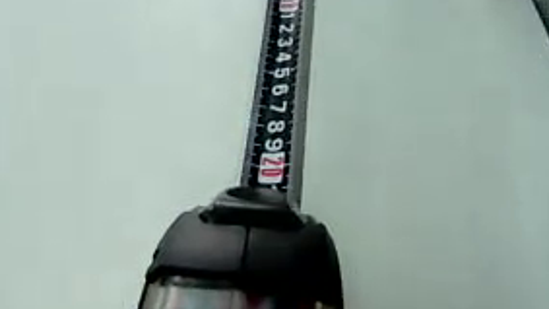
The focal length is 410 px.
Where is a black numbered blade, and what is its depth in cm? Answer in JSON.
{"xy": [276, 125], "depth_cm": 17.8}
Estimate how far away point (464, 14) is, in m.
0.23
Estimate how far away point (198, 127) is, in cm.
18.5
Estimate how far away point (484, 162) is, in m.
0.18
